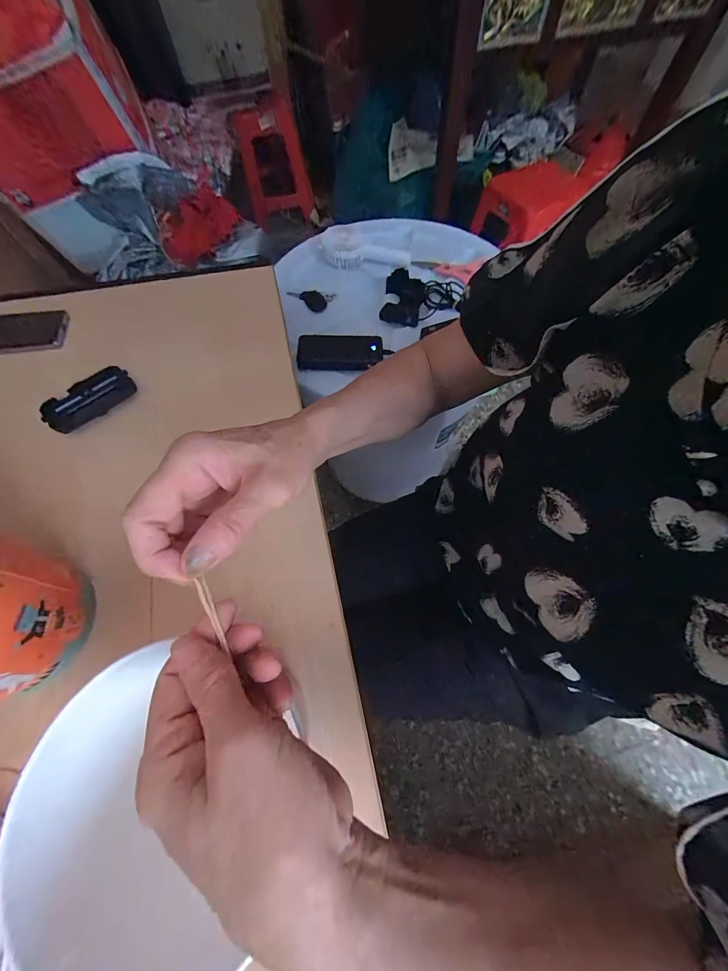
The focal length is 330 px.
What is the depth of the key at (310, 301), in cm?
71.2
